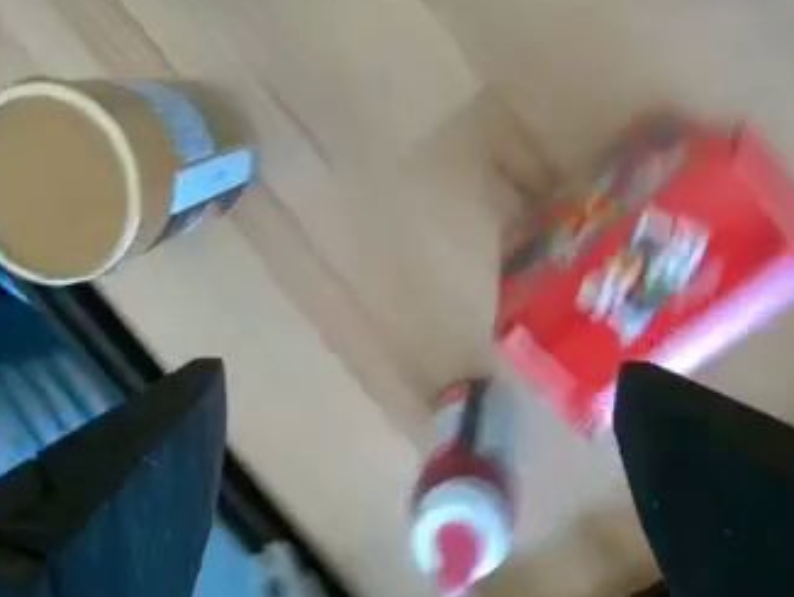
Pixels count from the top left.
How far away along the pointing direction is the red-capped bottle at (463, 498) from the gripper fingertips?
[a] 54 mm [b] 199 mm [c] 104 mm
c
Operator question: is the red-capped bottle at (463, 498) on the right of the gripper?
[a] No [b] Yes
b
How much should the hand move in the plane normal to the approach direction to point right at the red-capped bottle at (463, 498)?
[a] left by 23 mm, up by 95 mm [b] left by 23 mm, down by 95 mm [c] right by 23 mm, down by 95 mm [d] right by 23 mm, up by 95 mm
c
